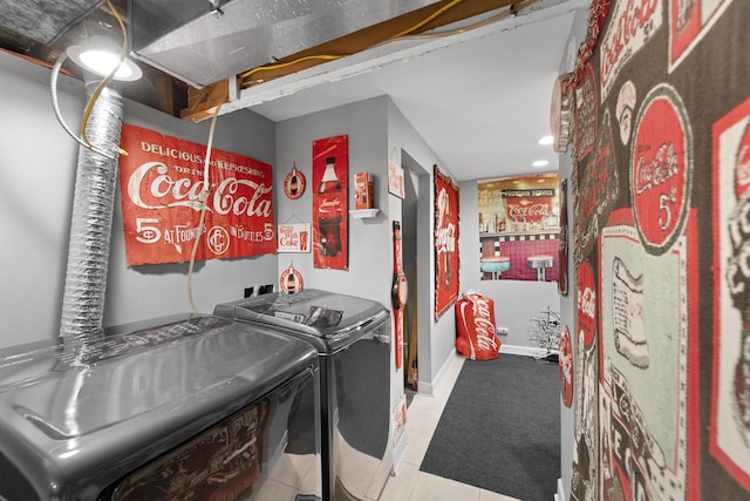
**From the camera's viewpoint, is the hanging cord at pixel column 202, row 209 closer in than the coca-cola cooler bag?**
yes

**Estimate how far from the lens the flexible dryer vent hose is.**
1.29 m

**I want to know how far the doorway is from the camera.**
2.75 m

**Is the surface at column 284, row 272 in excess of 4 m from the lens?**
no

**From where this photo was taken, how far away is the surface at column 1, row 181?**
1.22 m

**How far is the surface at column 527, row 283 from me, looking through this camera?**
3.51 m

**Find the distance between the surface at column 340, row 108 and the camera.**
1.94 m

